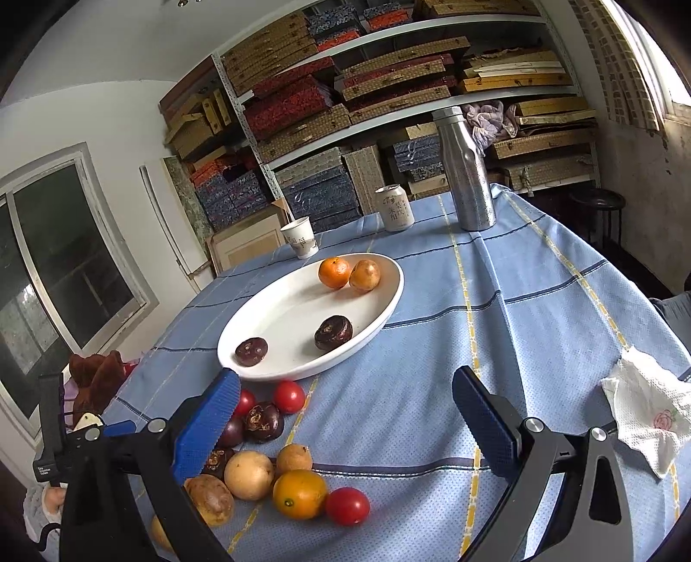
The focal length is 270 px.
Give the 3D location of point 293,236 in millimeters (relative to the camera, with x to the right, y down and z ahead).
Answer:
(-123, -131, 584)

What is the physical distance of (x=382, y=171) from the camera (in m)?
1.317

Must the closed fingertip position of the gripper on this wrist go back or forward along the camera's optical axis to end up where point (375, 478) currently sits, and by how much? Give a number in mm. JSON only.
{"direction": "forward", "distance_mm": 20}

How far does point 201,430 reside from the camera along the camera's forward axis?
73 mm

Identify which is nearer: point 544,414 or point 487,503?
point 487,503

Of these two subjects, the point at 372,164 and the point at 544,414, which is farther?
the point at 372,164

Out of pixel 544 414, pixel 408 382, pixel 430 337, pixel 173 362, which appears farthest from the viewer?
pixel 173 362

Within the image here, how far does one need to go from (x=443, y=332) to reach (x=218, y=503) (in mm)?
246

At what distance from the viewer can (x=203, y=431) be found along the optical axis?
75 mm

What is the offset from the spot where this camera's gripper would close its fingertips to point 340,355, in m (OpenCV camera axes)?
(-0.007, 0.016, 0.099)

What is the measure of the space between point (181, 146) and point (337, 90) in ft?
3.618

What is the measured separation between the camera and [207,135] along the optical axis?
4.301 feet

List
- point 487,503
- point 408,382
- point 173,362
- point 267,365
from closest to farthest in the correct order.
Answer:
point 487,503 < point 408,382 < point 267,365 < point 173,362

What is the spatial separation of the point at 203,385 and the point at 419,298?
315mm

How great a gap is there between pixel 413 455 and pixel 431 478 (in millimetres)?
25

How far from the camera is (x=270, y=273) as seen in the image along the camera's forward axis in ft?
2.032

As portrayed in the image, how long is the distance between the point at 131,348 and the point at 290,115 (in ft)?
4.752

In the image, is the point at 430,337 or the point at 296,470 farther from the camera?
the point at 430,337

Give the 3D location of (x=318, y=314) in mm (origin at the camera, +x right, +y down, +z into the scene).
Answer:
(-39, 26, 354)

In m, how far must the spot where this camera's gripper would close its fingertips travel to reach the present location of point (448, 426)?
0.095

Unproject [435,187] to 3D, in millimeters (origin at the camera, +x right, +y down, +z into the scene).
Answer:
(450, -544, 1222)

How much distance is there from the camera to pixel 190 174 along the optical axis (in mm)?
1514

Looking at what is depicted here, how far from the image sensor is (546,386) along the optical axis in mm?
147

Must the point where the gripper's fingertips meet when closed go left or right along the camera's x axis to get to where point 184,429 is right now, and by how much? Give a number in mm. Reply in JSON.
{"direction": "left", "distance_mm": 53}

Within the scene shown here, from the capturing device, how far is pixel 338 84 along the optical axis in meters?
1.202

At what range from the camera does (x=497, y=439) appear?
6.6 cm

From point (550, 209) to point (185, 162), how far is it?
2317 mm
